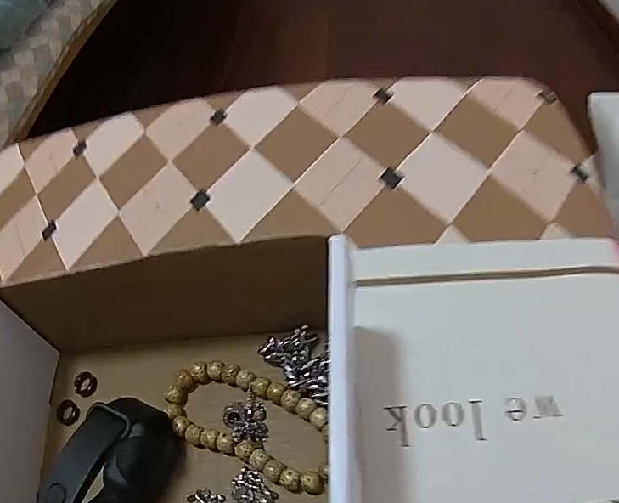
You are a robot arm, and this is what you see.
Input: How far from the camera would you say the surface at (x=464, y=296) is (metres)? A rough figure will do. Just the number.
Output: 0.26
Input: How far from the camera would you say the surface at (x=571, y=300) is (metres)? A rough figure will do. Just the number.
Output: 0.25
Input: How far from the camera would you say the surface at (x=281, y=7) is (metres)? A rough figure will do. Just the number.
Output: 1.44
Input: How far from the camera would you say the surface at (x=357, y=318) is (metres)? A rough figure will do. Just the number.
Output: 0.26
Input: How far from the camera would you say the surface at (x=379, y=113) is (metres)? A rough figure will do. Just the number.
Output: 0.36
